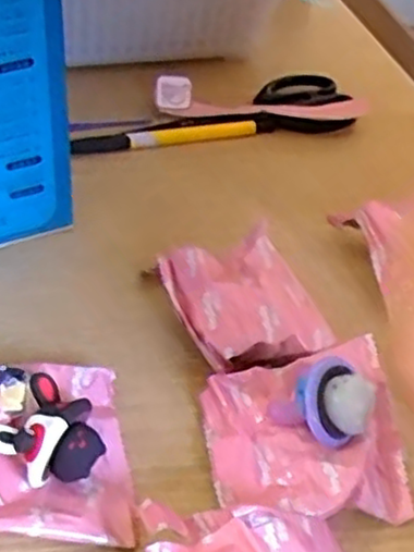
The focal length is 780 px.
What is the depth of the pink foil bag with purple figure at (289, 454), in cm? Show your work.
Edge pixels: (356, 337), (400, 524)
Real size: about 7.2 cm
Size in pixels = sqrt((400 - 356)^2 + (524 - 337)^2) = 192 px
Depth = focal length * real size / size in pixels = 780 * 7.2 / 192 = 29.2 cm
